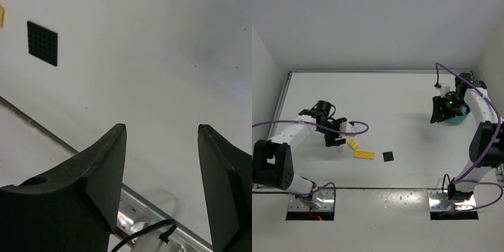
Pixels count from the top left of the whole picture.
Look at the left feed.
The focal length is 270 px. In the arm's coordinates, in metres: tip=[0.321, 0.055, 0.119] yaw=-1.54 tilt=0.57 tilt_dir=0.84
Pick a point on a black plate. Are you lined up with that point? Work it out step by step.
Black plate: pixel (41, 42)
Where the gripper would land: (222, 55)
Gap right in the image ≈ -0.236 m
Gap up in the image ≈ -0.016 m, after correcting for the viewing angle (in raw pixels, the point is above the landing spot)
Image right, in the arm's axes = (cos(yaw), sin(yaw)) = (cos(-1.54), sin(-1.54)) = (0.031, -1.000)
Image up, in the arm's axes = (-sin(yaw), cos(yaw)) = (1.000, 0.031)
Move = gap right × image right + gap up × image up = -0.236 × (0.031, -1.000) + (-0.016) × (1.000, 0.031) = (-0.023, 0.236) m
New position = tip + move = (0.321, 0.055) + (-0.023, 0.236) = (0.298, 0.291) m
Length of the move = √((-0.023)² + 0.236²) = 0.237 m
Lined up (within 0.02 m)? 0.237 ≥ 0.02, so no
